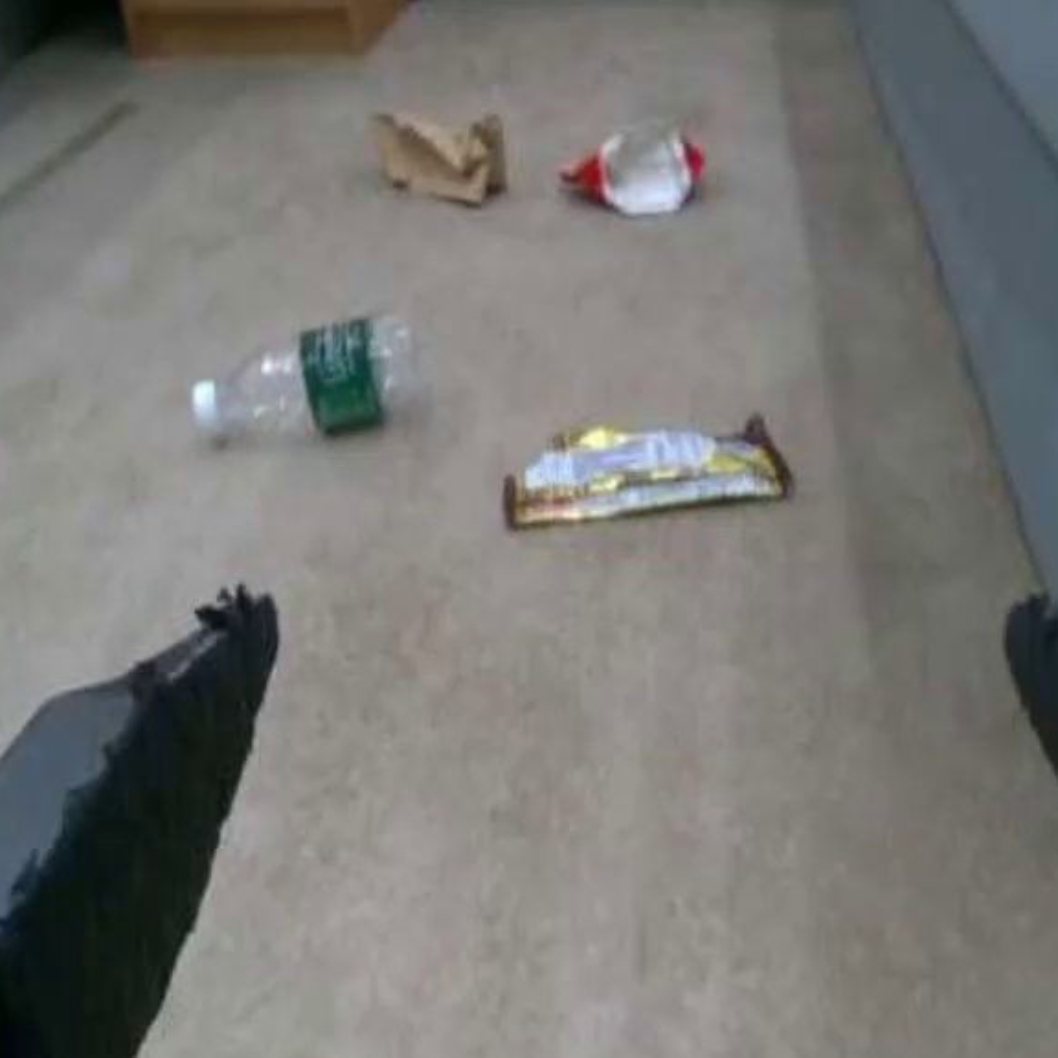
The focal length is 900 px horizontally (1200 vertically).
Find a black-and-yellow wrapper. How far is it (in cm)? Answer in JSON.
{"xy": [649, 471], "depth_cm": 66.7}
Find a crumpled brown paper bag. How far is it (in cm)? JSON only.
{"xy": [439, 153], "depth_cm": 103.6}
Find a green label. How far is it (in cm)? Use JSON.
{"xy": [316, 381], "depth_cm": 69.8}
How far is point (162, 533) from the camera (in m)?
0.657
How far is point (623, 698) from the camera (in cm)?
53.5
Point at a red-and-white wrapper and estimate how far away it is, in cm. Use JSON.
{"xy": [632, 168], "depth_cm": 99.5}
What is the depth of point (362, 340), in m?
0.703
